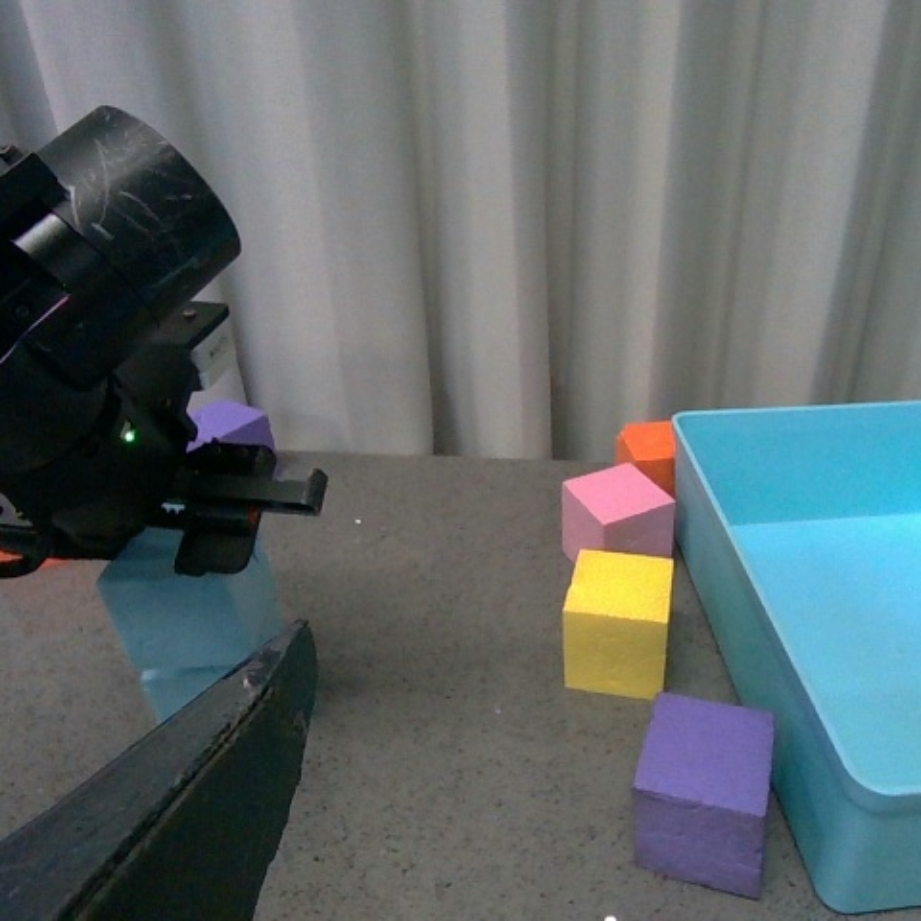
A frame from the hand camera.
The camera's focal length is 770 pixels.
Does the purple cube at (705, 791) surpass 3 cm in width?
yep
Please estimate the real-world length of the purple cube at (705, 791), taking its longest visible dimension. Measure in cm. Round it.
Around 8 cm, longest side.
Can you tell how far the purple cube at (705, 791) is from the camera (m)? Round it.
Around 0.33 m.
